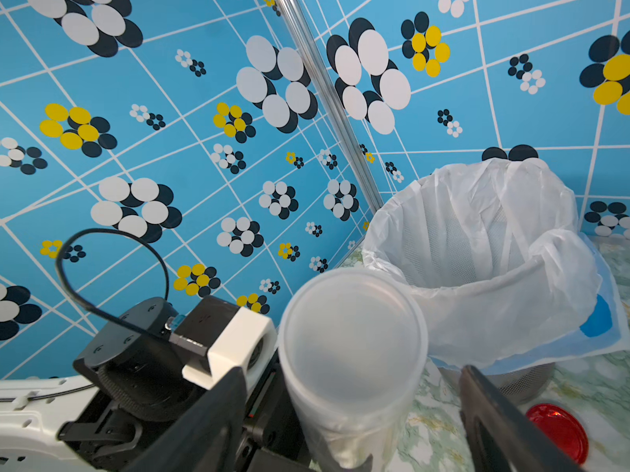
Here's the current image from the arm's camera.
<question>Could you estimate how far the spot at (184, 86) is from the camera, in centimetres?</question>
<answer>60.9</answer>
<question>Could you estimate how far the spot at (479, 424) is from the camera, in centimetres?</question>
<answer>7.4</answer>
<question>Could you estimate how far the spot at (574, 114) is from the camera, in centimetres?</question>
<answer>40.3</answer>
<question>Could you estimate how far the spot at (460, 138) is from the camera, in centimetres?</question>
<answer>58.4</answer>
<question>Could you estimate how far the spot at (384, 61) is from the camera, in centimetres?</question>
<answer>60.5</answer>
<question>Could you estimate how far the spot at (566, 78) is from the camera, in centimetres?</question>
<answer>38.5</answer>
